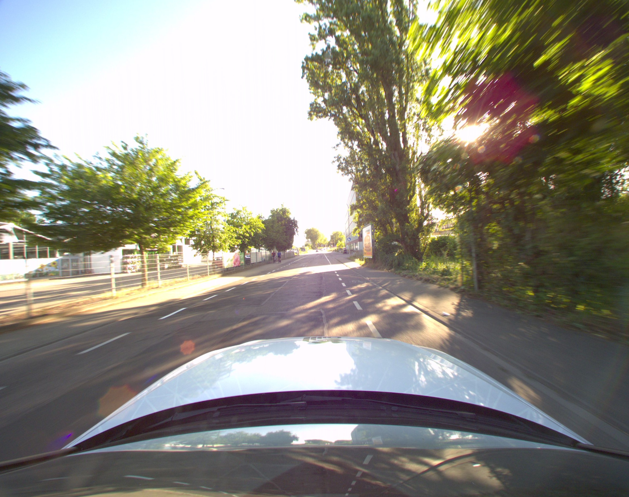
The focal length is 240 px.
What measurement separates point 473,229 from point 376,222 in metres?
14.5

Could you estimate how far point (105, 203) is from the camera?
8603 mm

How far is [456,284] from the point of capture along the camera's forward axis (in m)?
7.64

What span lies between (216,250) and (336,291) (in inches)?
535

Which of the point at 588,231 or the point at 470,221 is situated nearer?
the point at 588,231

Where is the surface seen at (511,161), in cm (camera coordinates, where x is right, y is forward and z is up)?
(319, 390, 139)

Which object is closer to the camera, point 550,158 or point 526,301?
point 550,158

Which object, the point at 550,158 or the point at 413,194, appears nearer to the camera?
the point at 550,158

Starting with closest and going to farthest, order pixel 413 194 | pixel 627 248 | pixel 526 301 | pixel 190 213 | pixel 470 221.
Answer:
pixel 627 248, pixel 526 301, pixel 470 221, pixel 190 213, pixel 413 194

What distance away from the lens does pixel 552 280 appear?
449cm

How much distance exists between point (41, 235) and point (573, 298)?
1483 centimetres

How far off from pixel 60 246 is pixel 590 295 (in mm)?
14917

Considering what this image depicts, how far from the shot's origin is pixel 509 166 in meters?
3.92

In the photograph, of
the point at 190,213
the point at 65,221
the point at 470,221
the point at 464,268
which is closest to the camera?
the point at 470,221

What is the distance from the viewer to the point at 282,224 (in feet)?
174

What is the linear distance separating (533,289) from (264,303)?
6.56 meters

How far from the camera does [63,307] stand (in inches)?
309

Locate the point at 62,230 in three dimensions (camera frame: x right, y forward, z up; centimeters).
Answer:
(-934, 859, 60)

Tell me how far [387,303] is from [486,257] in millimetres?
2899

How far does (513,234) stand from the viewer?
5.62 metres

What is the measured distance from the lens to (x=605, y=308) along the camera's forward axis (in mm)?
3692

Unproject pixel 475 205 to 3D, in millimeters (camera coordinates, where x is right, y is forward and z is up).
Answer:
(4331, 6519, 1140)

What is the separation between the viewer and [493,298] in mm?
5864
